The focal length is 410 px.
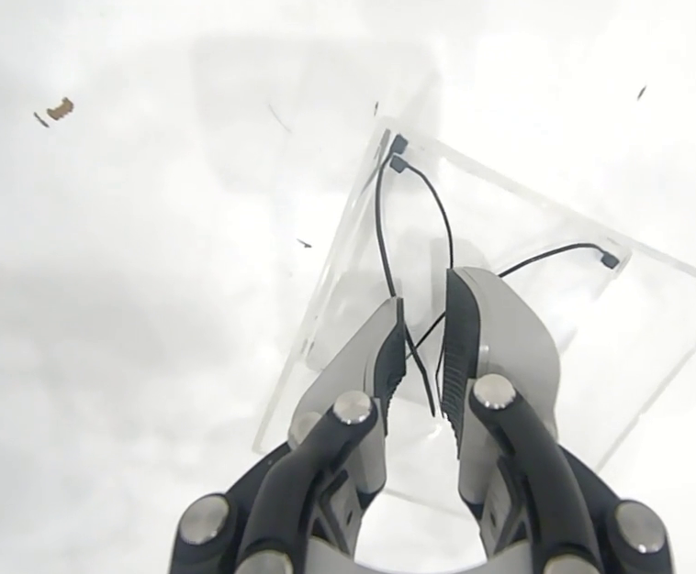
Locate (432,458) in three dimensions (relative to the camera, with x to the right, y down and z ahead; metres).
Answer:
(0.036, 0.072, 0.165)

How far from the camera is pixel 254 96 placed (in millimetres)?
125

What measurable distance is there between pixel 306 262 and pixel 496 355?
2.89 inches

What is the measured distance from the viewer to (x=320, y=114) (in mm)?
124

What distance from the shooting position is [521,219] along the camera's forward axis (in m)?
0.124

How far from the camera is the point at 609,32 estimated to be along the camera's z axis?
0.102 m

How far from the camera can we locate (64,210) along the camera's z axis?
0.148 meters

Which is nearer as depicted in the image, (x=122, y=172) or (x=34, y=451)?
(x=122, y=172)

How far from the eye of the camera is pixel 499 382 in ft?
0.276

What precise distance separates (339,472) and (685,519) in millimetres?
186

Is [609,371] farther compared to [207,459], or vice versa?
[207,459]

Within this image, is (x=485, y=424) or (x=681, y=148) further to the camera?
(x=681, y=148)

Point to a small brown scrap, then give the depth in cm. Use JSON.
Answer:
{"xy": [62, 110], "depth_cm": 13.6}

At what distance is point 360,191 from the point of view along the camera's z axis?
0.130m

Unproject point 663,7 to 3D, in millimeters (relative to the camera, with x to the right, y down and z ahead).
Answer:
(85, -75, 98)

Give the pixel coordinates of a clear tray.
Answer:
(655, 356)

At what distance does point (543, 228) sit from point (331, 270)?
0.234 feet

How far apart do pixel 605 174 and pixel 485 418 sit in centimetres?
8.8

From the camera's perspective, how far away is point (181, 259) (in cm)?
14.9
